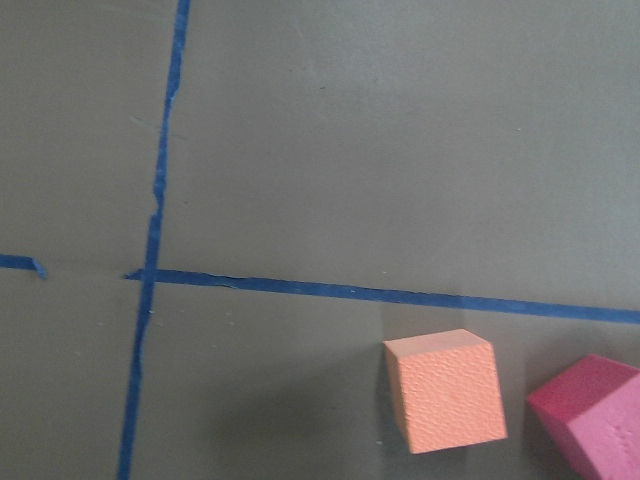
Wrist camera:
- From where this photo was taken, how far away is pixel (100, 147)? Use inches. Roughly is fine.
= 14
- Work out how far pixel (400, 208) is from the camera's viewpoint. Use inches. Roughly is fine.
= 14
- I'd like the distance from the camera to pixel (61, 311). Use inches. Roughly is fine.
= 14
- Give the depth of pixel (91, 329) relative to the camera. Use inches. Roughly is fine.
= 14
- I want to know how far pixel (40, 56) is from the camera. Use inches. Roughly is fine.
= 14
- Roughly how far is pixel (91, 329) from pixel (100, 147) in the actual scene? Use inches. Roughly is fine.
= 5
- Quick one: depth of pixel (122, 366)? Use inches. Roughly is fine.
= 14
